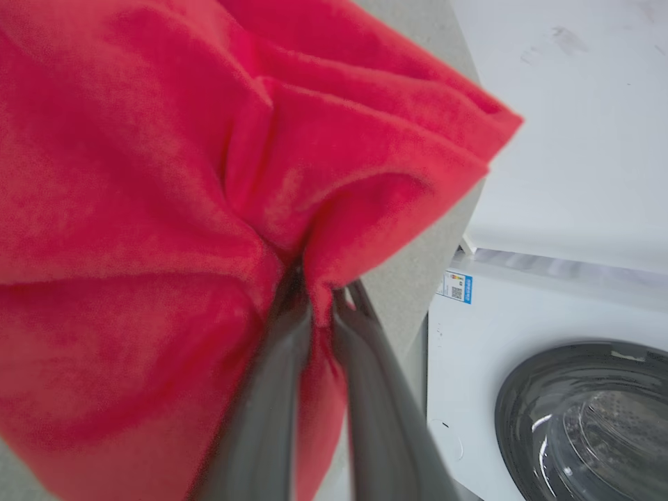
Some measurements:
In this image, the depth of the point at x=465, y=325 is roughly 33.1 inches.
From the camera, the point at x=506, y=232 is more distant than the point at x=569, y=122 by 10.9 inches.
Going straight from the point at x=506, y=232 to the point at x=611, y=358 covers 12.4 inches.
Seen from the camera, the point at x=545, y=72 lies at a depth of 18.2 inches.
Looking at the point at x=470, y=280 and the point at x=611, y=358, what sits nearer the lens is the point at x=611, y=358.
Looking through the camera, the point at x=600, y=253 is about 26.8 inches away.
